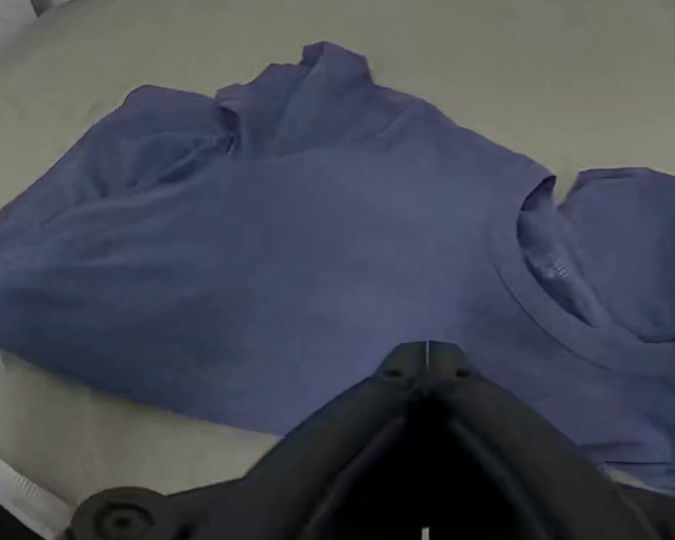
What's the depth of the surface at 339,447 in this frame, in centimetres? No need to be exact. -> About 8 cm
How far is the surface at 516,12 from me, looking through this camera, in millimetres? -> About 508 mm
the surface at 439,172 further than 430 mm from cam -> No
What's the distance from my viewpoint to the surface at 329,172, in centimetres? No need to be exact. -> About 34 cm
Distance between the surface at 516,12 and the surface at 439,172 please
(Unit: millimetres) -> About 386 mm
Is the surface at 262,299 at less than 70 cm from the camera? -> Yes
